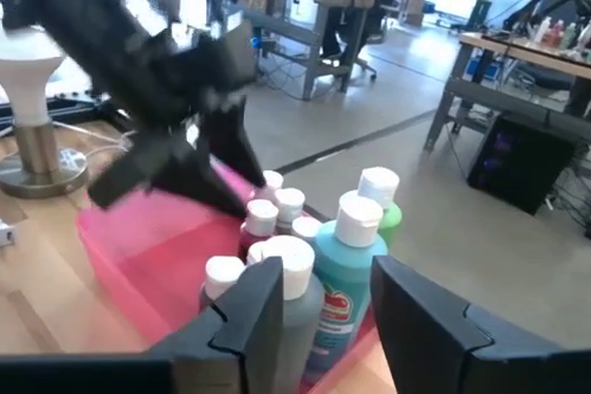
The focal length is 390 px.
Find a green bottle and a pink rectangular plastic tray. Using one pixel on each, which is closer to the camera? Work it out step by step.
Green bottle: at (378, 179), depth ≈ 27.8 cm
Pink rectangular plastic tray: at (152, 240), depth ≈ 40.6 cm
Comparison: 27.8 < 40.6
Answer: green bottle
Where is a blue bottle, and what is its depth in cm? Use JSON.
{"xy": [349, 243], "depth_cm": 24.4}
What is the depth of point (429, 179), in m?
2.555
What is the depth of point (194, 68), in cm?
26.0
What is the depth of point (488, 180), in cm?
247.6
